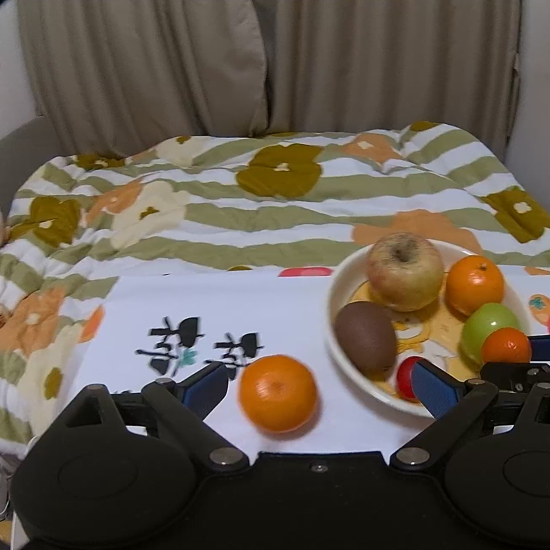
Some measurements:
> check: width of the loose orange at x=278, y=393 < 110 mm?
Yep
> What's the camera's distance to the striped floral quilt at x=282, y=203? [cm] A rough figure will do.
Roughly 78 cm.
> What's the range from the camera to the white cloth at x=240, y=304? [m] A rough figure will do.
Roughly 0.32 m.
